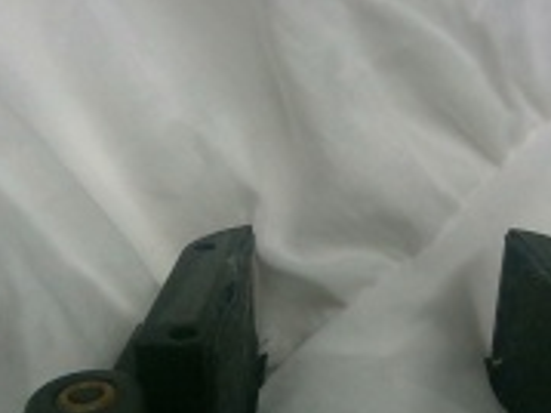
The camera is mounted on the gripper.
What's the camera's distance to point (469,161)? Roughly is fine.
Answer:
154 mm
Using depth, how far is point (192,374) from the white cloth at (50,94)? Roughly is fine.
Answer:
72 mm
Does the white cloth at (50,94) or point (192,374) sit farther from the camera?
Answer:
the white cloth at (50,94)
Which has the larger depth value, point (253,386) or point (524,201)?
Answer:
point (524,201)
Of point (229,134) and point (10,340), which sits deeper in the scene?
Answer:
point (229,134)
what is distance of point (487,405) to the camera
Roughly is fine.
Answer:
106 mm
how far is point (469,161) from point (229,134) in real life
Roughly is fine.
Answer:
57 mm
